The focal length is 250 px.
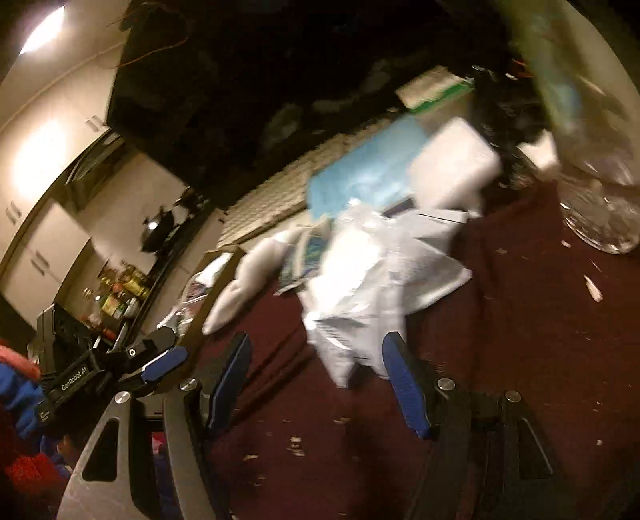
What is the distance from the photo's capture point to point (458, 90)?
14.9cm

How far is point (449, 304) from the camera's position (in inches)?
4.89

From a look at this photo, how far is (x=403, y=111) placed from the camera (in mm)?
255

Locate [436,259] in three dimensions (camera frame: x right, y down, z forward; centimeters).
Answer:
(6.8, -0.6, 12.9)

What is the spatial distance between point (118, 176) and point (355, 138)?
1.816 m

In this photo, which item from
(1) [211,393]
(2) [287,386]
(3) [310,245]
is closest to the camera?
(1) [211,393]

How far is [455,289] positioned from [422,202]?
73 millimetres

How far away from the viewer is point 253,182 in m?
0.475

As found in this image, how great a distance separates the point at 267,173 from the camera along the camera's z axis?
1.475 feet

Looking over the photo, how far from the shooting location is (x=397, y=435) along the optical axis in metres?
0.096

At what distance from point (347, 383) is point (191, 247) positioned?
1.181 meters

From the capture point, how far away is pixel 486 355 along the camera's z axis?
0.304 ft

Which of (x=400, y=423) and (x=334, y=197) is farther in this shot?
(x=334, y=197)

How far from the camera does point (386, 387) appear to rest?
119 millimetres

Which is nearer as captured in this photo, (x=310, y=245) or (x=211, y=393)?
(x=211, y=393)

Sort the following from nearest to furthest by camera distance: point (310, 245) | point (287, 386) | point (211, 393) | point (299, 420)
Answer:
point (211, 393)
point (299, 420)
point (287, 386)
point (310, 245)

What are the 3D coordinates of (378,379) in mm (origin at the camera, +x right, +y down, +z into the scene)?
(34, 61, 125)

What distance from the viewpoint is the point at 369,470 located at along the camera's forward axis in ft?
0.296

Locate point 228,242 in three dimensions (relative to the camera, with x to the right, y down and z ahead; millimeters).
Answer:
(-174, -53, 458)

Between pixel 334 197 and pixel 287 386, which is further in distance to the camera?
pixel 334 197

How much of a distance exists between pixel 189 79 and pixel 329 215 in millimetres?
370

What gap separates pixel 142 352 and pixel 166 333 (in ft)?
0.084

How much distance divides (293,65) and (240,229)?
11.97 inches
